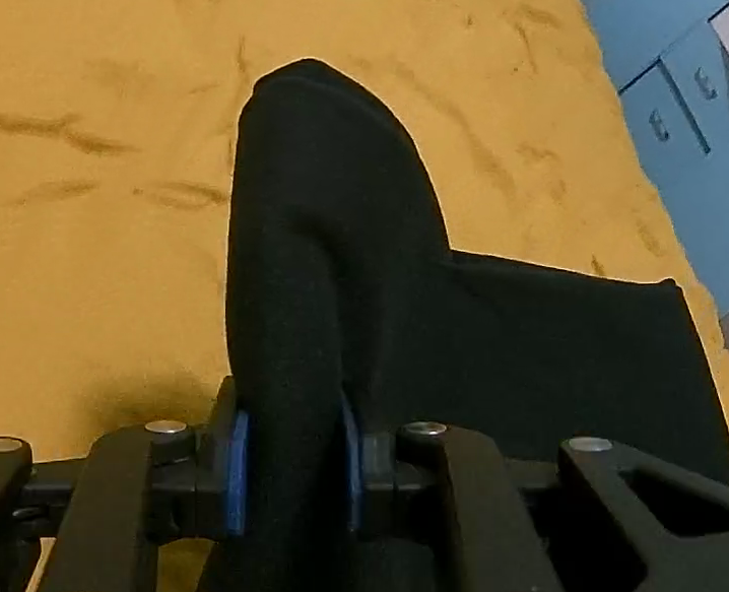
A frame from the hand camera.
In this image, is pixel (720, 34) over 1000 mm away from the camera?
Yes.
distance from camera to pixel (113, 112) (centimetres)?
About 34.7 cm.
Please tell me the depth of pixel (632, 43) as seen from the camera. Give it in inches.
About 84.2 in.
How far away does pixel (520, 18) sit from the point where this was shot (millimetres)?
About 894 mm.
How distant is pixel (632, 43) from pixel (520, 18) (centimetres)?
About 145.5 cm.
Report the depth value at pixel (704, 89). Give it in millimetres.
About 1876 mm.
